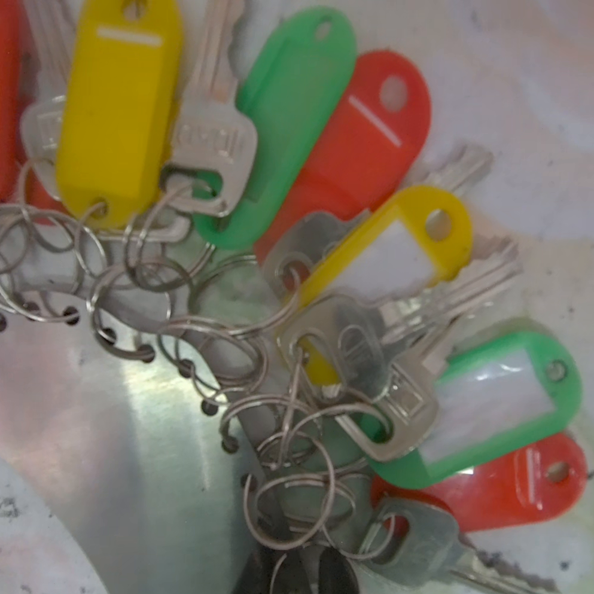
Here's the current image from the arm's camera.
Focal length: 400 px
Would advancing the gripper 6 cm along its pointing direction leave the fingertips short of the point level with the green tag at pixel (x=292, y=91)? no
Tell me: right or left, which direction moves the gripper away from the red key tag at pixel (x=371, y=140)? left
